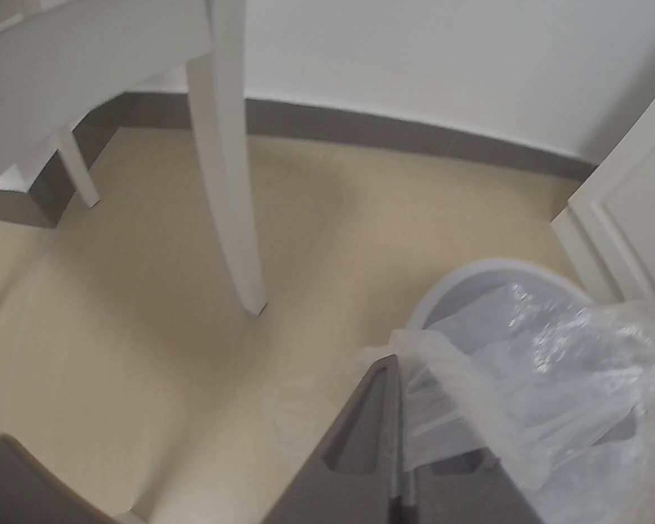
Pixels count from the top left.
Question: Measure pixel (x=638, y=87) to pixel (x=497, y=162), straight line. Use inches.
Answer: About 19.4 in.

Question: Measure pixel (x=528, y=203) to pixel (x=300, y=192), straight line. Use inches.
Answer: About 23.0 in.

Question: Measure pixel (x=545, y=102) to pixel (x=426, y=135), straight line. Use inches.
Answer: About 12.7 in.

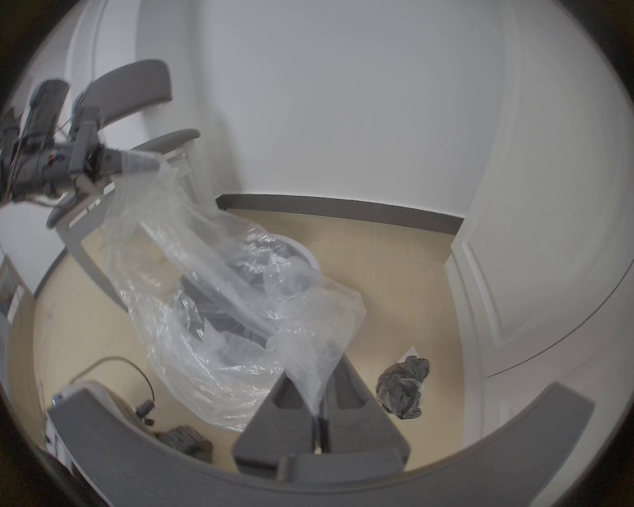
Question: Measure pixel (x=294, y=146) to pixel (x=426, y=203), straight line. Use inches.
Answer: About 22.3 in.

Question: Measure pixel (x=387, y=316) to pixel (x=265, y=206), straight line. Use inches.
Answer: About 28.6 in.

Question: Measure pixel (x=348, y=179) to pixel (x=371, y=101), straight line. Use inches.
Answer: About 11.7 in.

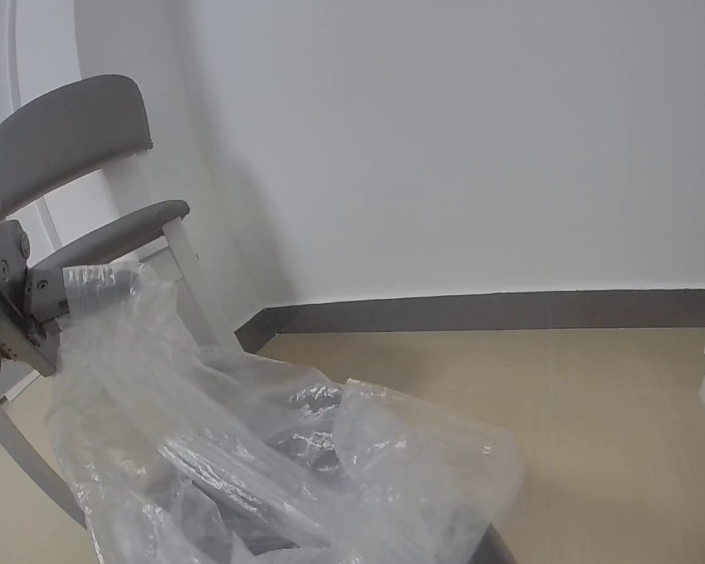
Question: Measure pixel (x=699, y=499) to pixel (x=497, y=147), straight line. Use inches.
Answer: About 24.9 in.

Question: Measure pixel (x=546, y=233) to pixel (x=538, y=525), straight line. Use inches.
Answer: About 19.8 in.

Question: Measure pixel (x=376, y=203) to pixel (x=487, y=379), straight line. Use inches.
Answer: About 16.9 in.

